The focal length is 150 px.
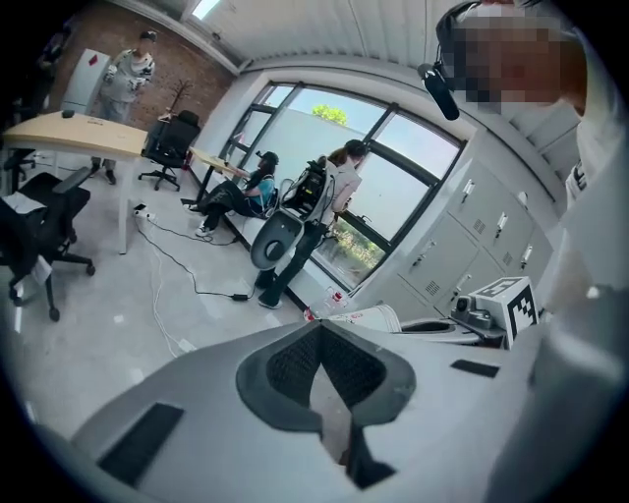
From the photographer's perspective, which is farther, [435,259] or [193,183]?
[193,183]

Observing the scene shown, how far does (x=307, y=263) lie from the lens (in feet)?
5.46

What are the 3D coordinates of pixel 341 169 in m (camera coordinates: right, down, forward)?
(0.186, -0.576, 0.977)

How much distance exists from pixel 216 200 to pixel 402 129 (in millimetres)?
2234

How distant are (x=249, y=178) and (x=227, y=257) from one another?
1.03 meters

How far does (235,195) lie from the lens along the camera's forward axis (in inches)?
57.09

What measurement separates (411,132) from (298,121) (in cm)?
161.0

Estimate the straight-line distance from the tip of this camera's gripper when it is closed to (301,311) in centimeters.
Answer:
154.2

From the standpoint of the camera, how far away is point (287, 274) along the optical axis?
1.28 metres

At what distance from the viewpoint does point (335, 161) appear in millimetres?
1003

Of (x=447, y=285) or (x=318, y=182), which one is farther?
(x=318, y=182)

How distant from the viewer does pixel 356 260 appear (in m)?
1.66

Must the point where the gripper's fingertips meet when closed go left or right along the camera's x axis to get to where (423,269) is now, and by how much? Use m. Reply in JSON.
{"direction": "right", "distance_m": 0.590}

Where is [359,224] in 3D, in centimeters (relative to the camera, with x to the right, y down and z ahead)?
(47.8, -27.5, 157.2)

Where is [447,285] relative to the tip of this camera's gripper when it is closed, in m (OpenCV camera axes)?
(0.732, 0.148, 0.546)

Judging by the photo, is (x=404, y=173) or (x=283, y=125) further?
(x=283, y=125)

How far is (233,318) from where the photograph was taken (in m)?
0.97

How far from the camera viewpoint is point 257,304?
123.8cm

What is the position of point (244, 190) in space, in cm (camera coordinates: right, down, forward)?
(-84.2, -70.4, 158.1)

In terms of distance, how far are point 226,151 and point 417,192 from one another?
3.53 meters

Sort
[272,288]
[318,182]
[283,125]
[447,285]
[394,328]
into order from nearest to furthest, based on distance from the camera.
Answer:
[394,328] → [447,285] → [318,182] → [272,288] → [283,125]

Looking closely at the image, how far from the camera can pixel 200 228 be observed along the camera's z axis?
141.1 cm

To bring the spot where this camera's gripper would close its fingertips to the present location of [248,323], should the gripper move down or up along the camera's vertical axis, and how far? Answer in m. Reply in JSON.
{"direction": "down", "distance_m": 0.525}

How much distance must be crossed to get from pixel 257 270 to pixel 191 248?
73.5cm

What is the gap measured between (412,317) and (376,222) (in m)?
1.04

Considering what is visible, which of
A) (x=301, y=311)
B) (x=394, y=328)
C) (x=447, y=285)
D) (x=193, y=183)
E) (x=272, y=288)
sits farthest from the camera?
(x=193, y=183)

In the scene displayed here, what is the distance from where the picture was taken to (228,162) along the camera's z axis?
1605 millimetres
